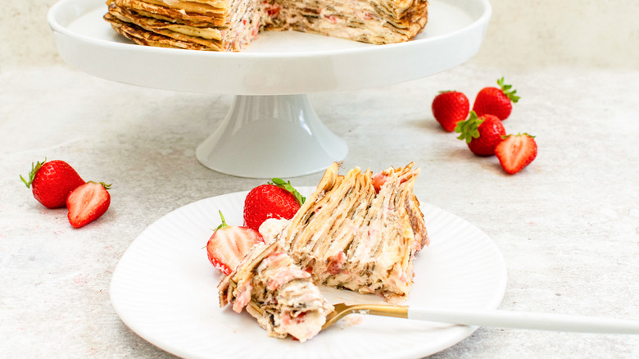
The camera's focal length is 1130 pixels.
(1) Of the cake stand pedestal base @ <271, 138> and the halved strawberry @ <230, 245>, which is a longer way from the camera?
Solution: the cake stand pedestal base
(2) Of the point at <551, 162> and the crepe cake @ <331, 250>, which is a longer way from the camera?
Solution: the point at <551, 162>
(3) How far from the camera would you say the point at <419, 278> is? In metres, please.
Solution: about 0.594 metres
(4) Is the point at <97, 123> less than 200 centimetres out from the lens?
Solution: yes
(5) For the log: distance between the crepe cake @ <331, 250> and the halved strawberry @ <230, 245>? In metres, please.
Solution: about 0.057 metres
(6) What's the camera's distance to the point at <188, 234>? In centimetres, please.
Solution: about 63.6 centimetres
